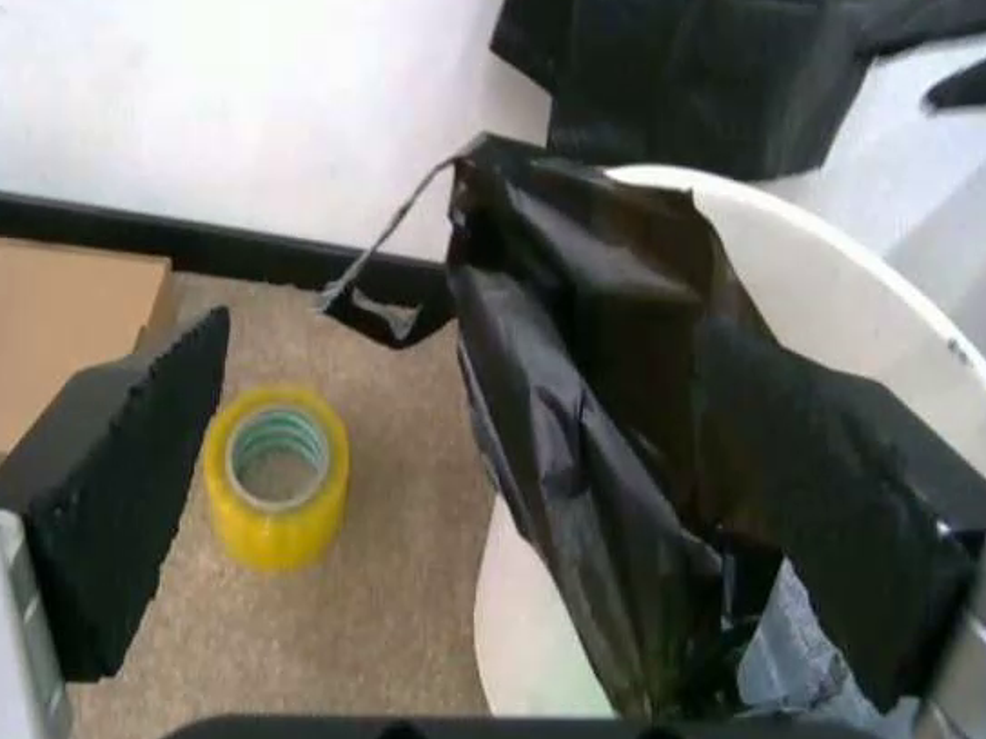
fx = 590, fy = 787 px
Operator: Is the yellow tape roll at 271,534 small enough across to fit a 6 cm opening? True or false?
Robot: False
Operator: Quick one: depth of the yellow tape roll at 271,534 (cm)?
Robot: About 46.1 cm
